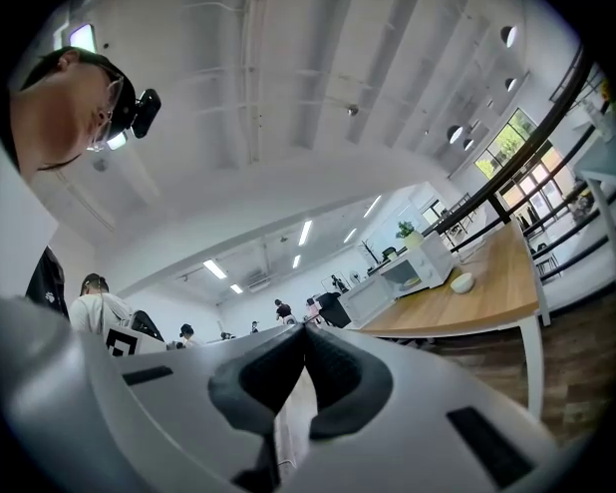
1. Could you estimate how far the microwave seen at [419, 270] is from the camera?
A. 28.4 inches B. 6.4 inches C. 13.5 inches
A
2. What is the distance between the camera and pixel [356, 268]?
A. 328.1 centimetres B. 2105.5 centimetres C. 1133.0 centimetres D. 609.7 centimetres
D
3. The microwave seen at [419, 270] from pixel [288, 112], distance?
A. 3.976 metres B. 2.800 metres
B
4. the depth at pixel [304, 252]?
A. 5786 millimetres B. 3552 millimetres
A
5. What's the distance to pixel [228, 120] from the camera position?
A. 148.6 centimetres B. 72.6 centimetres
A
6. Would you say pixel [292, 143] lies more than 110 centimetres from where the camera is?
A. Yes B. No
A
